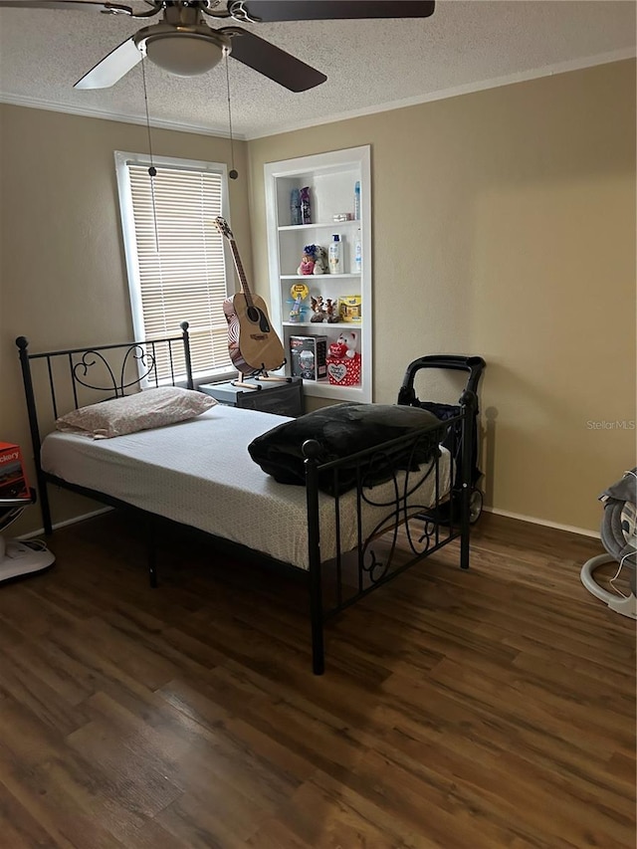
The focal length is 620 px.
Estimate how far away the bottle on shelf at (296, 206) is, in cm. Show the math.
Edges: (294, 188), (296, 225)
Actual span ≈ 26.7 cm
Span in pixels = √((296 − 294)² + (225 − 188)²) = 37 px
Distance = focal length × actual span ÷ span in pixels = 620 × 26.7 ÷ 37 = 447.4 cm
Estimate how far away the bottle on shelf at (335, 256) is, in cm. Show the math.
Edges: (335, 233), (336, 274)
Actual span ≈ 28.2 cm
Span in pixels = √((336 − 335)² + (274 − 233)²) = 41 px
Distance = focal length × actual span ÷ span in pixels = 620 × 28.2 ÷ 41 = 426.4 cm
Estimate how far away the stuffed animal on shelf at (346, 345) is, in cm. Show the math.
Edges: (348, 332), (348, 358)
Actual span ≈ 18.8 cm
Span in pixels = 358 − 332 = 26 px
Distance = focal length × actual span ÷ span in pixels = 620 × 18.8 ÷ 26 = 448.3 cm
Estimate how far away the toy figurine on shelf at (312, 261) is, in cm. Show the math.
Edges: (312, 244), (312, 275)
Actual span ≈ 22.2 cm
Span in pixels = 275 − 244 = 31 px
Distance = focal length × actual span ÷ span in pixels = 620 × 22.2 ÷ 31 = 444.0 cm
